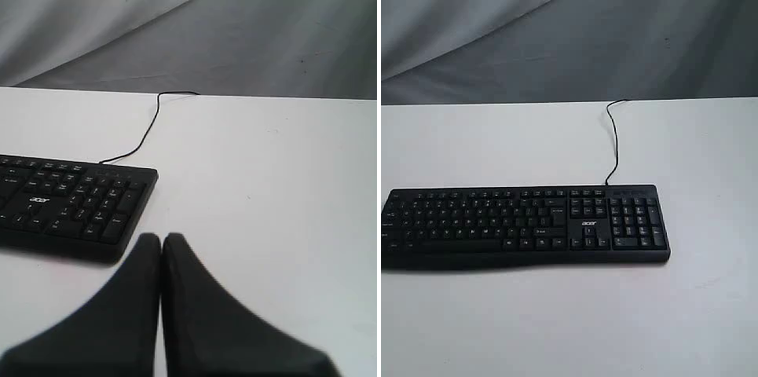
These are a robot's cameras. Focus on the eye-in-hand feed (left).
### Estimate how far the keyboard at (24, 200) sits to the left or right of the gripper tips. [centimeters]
Left 14.1 centimeters.

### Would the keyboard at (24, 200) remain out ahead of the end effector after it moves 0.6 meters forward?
No.

